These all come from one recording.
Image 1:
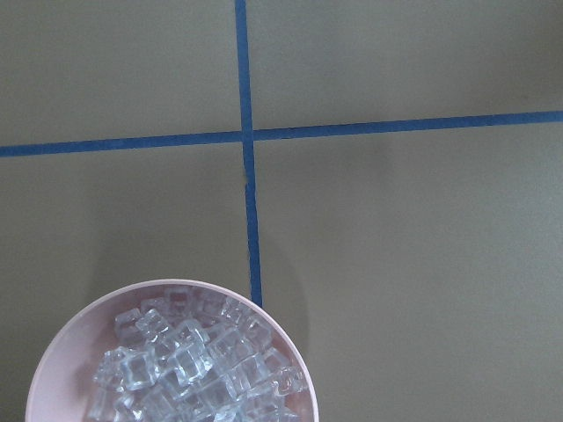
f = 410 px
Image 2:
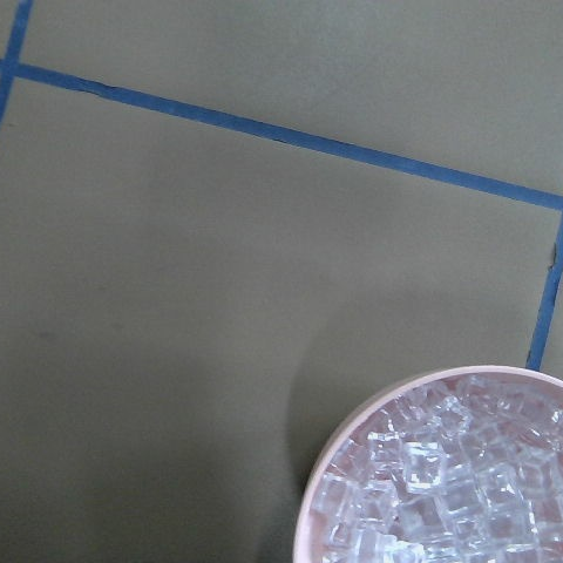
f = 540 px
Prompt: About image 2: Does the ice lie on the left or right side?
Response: right

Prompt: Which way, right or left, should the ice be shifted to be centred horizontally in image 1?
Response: right

